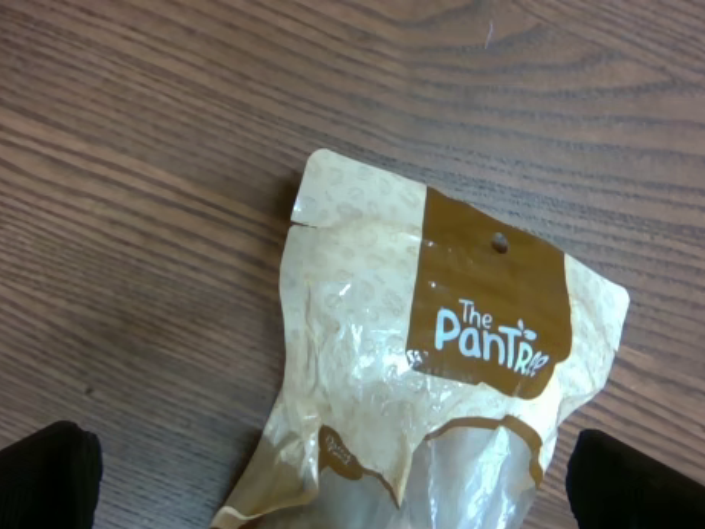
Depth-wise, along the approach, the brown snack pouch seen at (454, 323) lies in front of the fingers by 0.065m.
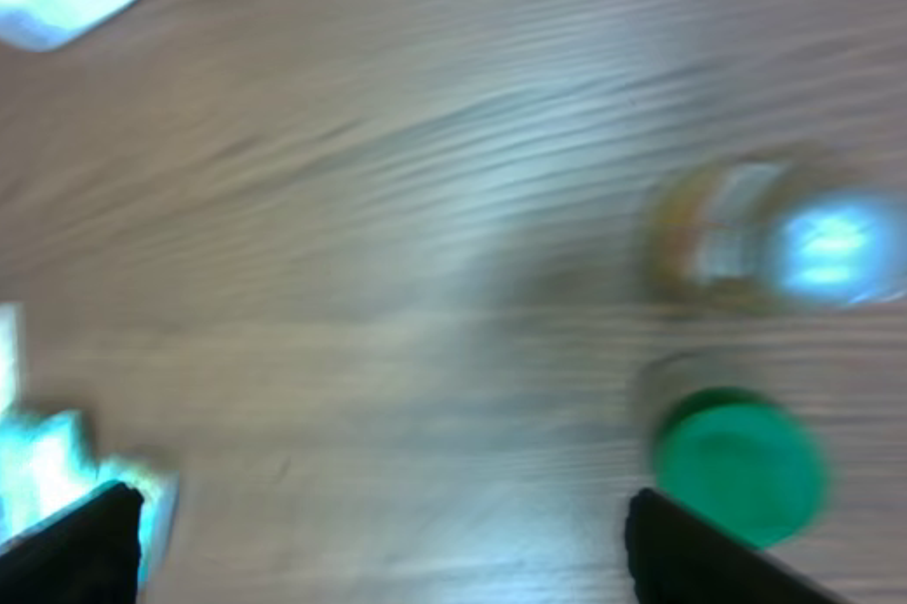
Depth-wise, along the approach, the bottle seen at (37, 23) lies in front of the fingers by 0.336m.
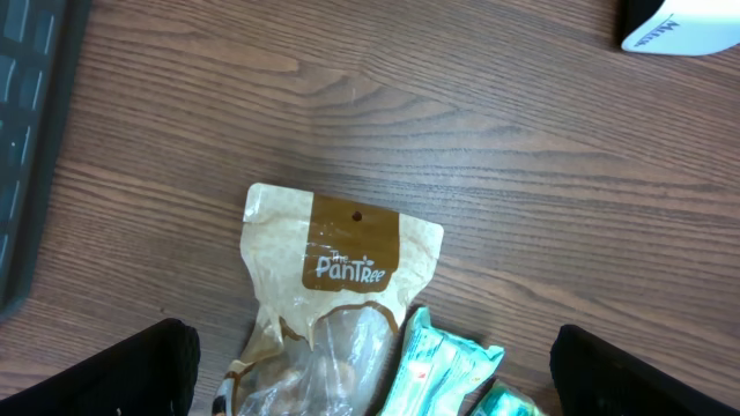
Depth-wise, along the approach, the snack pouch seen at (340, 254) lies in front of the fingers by 0.142m.
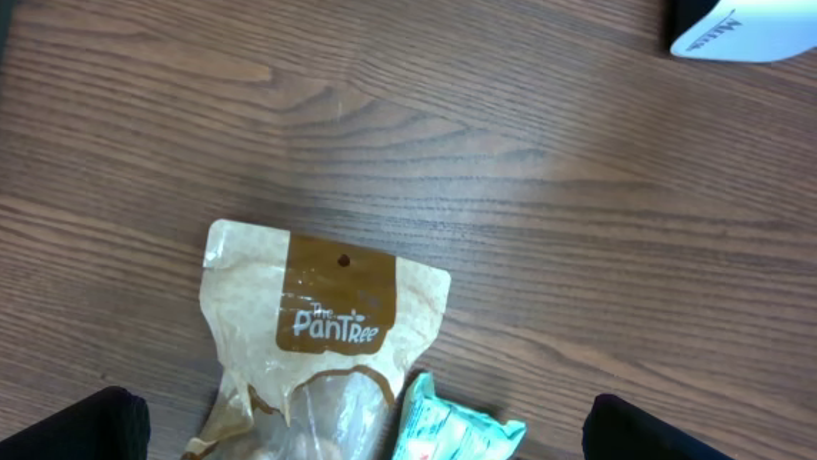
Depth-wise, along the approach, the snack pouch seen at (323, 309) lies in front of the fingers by 0.142m.
